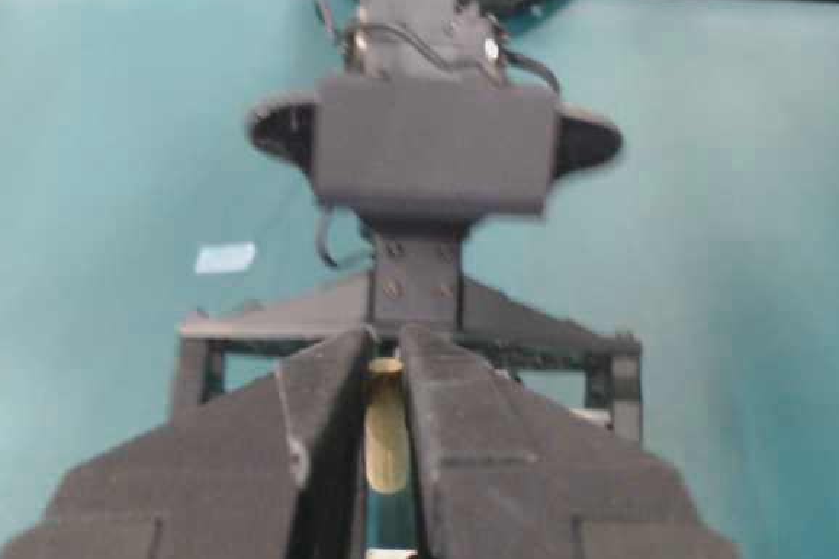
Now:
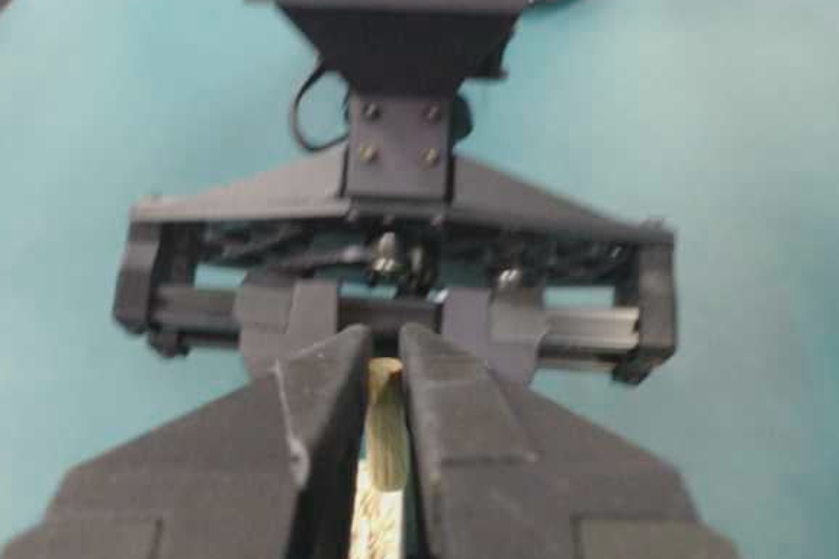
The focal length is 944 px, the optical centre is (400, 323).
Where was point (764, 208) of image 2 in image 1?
[702, 269]
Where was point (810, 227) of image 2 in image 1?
[742, 290]
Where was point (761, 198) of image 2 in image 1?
[700, 258]
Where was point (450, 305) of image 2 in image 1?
hidden
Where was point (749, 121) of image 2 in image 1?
[694, 173]
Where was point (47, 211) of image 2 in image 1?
[41, 253]
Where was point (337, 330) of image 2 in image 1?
hidden
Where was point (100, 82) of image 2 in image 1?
[83, 105]
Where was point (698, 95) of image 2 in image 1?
[650, 143]
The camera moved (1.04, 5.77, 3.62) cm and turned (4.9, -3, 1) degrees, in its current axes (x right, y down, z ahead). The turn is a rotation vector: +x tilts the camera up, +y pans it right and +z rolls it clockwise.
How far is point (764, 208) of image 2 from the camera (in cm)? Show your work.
Match in image 1: (702, 269)
Lens distortion: small
Without the rotation = (702, 269) rotated by (-4.9, 3, -1) degrees = (757, 344)
Shift in y = 344 - 208 = 136 px
Pixels from centre = 344 - 323 = 21 px
Depth = (focal length × move down - pixels from centre × move ahead) / shift = (944 × 5.77 - 21 × 3.62) / 136 = (5446.88 - 76.02) / 136 = 5370.86 / 136 = 39.5 cm
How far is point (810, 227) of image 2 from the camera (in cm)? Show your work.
Match in image 1: (742, 290)
Lens distortion: small
Without the rotation = (742, 290) rotated by (-4.9, 3, -1) degrees = (799, 364)
Shift in y = 364 - 227 = 137 px
Pixels from centre = 364 - 323 = 41 px
Depth = (focal length × move down - pixels from centre × move ahead) / shift = (944 × 5.77 - 41 × 3.62) / 137 = (5446.88 - 148.42) / 137 = 5298.46 / 137 = 38.7 cm
